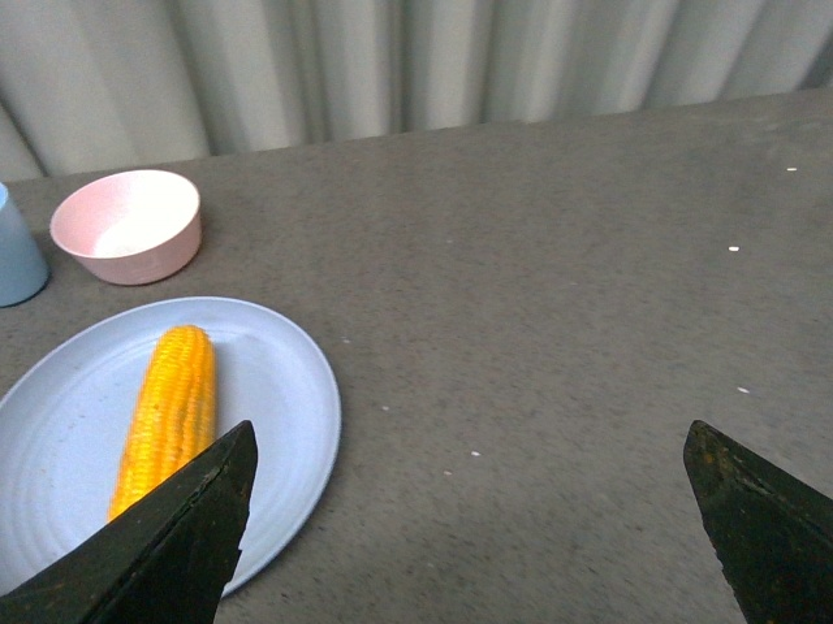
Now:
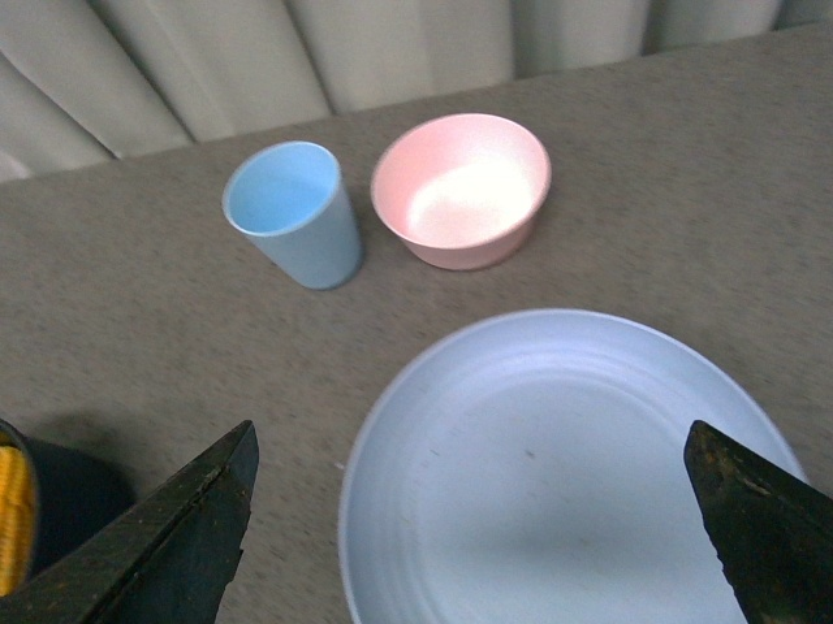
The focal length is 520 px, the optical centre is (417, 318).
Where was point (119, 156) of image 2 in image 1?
out of view
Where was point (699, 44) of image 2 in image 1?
[346, 140]
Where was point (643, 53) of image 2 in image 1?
[306, 143]
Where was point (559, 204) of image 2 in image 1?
[223, 238]
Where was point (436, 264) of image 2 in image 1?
[112, 281]
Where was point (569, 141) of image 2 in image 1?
[240, 197]
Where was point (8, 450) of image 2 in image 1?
out of view
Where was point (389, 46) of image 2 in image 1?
[89, 122]
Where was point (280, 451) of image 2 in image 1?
out of view
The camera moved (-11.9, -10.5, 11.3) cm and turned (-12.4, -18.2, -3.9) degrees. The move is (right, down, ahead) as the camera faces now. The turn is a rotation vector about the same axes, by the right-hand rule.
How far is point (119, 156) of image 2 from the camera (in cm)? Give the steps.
Match in image 1: out of view, so can't triangulate
Depth ≈ 50.7 cm
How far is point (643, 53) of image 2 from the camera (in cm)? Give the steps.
Match in image 1: (306, 143)
Lens distortion: small
Without the rotation = (306, 143) rotated by (12.4, 18.2, 3.9) degrees = (488, 6)
Shift in x = 488 - 643 = -155 px
Pixels from centre = 488 - 417 = 71 px
Depth = (focal length * move right - pixels from centre * move ahead) / shift = (520 * (-11.9) - 71 * 11.3) / (-155) = (-6188 - 802.3) / (-155) = -6990.3 / (-155) = 45.1 cm
